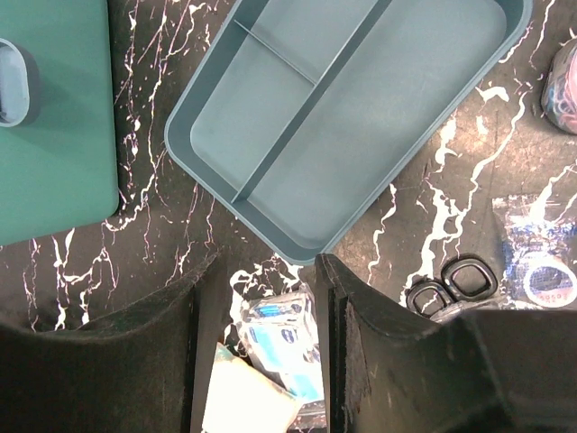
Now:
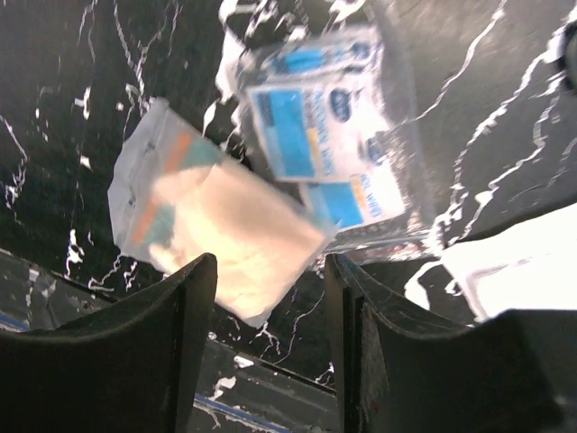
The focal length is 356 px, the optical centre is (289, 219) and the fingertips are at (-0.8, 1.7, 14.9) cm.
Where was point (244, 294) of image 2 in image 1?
out of view
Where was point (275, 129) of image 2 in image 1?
[259, 344]
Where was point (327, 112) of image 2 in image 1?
[282, 338]
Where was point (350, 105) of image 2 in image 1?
[292, 336]
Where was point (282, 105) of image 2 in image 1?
[260, 334]
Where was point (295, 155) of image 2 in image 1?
[271, 358]
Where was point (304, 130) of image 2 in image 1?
[273, 346]
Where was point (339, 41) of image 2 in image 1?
[286, 301]
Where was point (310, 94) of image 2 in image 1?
[272, 330]
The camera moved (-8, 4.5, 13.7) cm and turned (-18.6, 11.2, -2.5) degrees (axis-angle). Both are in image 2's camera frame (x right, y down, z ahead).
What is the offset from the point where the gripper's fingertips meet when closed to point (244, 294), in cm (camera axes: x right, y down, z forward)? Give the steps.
Match in image 1: out of view, so can't triangulate
Estimated depth ≈ 20.7 cm
Right of the camera = (x - centre x) · depth / focal length = (244 - 289) · 20.7 / 356 = -2.6 cm
Down from the camera = (y - centre y) · depth / focal length = (294 - 219) · 20.7 / 356 = 4.4 cm
Offset = (right, down, depth) - fingertips = (-2.6, 4.4, 20.7) - (-0.8, 1.7, 14.9) = (-1.8, 2.7, 5.8) cm
Between the fingers? no
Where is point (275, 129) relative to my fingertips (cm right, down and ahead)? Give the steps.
Match in image 1: (259, 344)
Lens distortion: small
Corrected for the turn = (259, 344) rotated by (18.6, -11.2, 2.5) degrees = (187, 223)
Disparity in y = 223 - 129 = 94 px
Pixels from centre = 223 - 219 = 4 px
Depth = (focal length · move down - pixels from centre · move ahead) / disparity = (356 · 4.5 - 4 · 13.7) / 94 = (1602 - 54.8) / 94 = 1547.2 / 94 = 16.5 cm
Right of the camera = (x - centre x) · depth / focal length = (275 - 289) · 16.5 / 356 = -0.6 cm
Down from the camera = (y - centre y) · depth / focal length = (129 - 219) · 16.5 / 356 = -4.2 cm
Offset = (right, down, depth) - fingertips = (-0.6, -4.2, 16.5) - (-0.8, 1.7, 14.9) = (0.2, -5.9, 1.6) cm
Between the fingers? no
